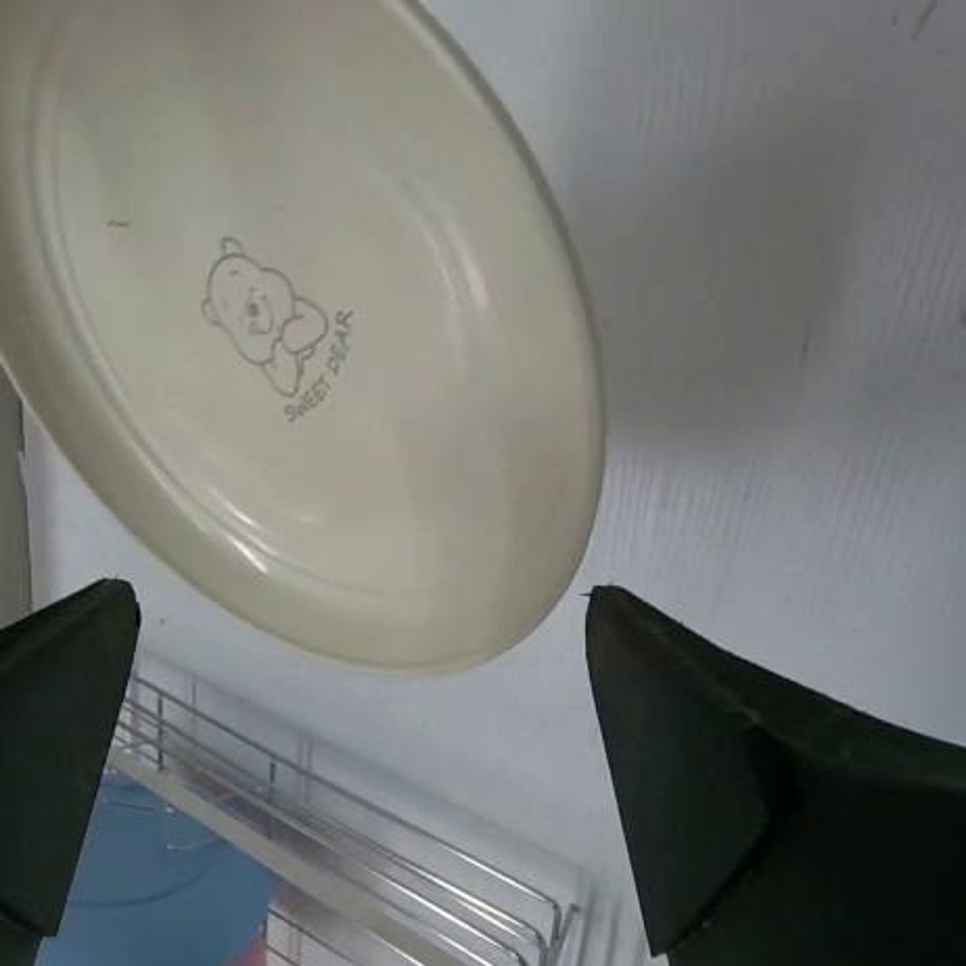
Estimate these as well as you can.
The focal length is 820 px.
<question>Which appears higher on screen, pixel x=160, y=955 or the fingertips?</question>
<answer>the fingertips</answer>
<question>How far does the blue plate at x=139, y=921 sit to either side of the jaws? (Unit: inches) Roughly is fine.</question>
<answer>5 inches to the left</answer>
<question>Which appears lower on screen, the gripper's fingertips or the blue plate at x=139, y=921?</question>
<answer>the blue plate at x=139, y=921</answer>
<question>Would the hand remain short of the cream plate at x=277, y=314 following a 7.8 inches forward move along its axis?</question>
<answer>no</answer>
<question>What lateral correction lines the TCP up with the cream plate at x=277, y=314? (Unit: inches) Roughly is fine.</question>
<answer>1 inch to the left</answer>
